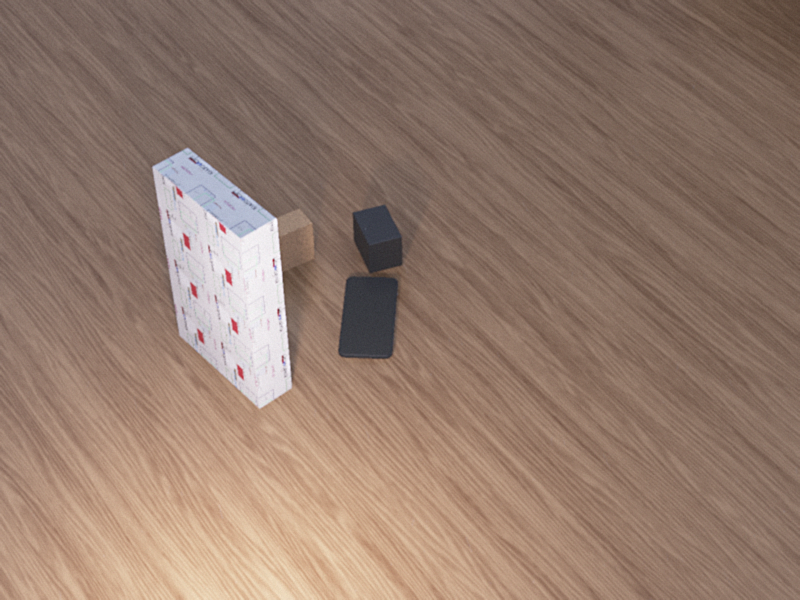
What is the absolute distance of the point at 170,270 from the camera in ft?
6.96

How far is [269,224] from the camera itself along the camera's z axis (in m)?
1.92

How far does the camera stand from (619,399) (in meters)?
2.12

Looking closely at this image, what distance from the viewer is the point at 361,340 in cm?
219.7

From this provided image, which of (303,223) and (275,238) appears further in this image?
(303,223)

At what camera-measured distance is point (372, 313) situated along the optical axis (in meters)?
2.23

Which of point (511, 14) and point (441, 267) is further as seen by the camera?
point (511, 14)

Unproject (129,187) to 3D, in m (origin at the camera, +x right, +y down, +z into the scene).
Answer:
(-0.428, -0.178, 2.447)

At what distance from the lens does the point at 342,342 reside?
219.5 centimetres

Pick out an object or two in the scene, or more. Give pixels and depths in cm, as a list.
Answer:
- phone (368, 317): 222.9 cm

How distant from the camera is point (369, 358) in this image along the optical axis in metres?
2.18

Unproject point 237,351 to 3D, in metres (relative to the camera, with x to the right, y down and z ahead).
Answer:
(-0.219, 0.069, 2.080)

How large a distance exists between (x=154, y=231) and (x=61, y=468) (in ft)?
1.53

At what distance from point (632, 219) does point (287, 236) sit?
537mm

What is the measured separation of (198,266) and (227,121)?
22.85 inches

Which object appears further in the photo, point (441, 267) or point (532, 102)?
point (532, 102)

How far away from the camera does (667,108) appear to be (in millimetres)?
2574

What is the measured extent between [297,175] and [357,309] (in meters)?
0.32
